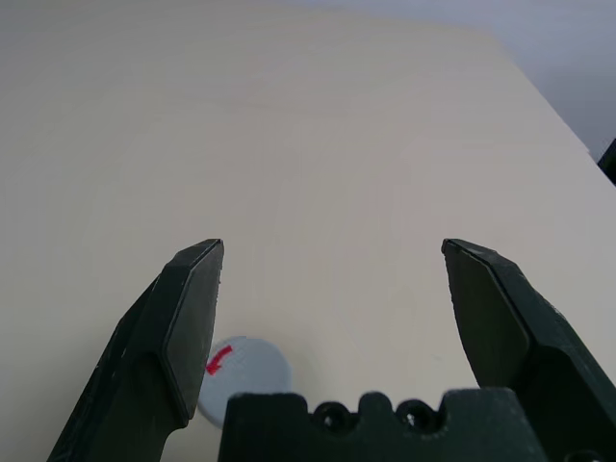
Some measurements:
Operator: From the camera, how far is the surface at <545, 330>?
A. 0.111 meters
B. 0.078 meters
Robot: B.
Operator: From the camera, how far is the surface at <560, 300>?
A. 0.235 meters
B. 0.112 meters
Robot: A.
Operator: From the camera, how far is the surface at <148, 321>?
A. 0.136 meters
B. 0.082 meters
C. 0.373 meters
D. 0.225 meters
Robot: B.
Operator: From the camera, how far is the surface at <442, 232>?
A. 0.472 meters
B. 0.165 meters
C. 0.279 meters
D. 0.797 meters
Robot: C.
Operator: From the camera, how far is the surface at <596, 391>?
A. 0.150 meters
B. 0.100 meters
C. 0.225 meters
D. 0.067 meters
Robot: D.
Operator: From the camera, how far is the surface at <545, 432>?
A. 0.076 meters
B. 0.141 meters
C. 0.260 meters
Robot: A.
